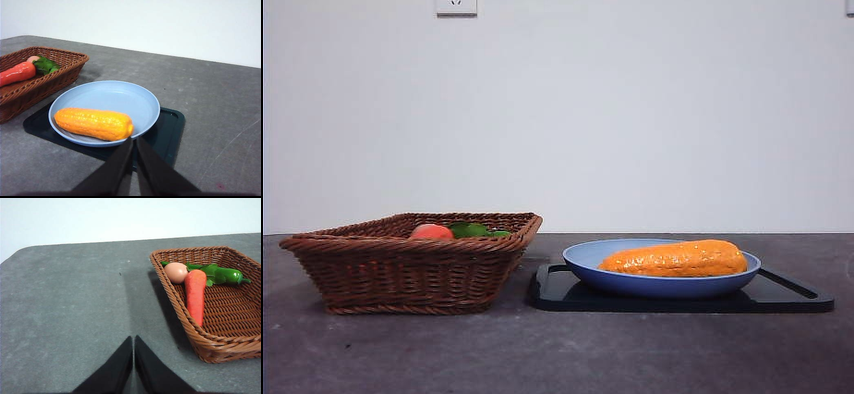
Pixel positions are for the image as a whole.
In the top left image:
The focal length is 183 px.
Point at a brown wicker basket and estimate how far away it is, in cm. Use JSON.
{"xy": [37, 83], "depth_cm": 34.4}
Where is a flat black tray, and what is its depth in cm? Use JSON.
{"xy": [171, 122], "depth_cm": 35.1}
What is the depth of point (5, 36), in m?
0.978
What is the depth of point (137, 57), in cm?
69.6
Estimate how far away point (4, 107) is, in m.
0.305
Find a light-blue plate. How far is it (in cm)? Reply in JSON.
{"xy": [118, 98], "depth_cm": 40.6}
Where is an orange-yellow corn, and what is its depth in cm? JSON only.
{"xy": [94, 122], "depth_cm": 27.7}
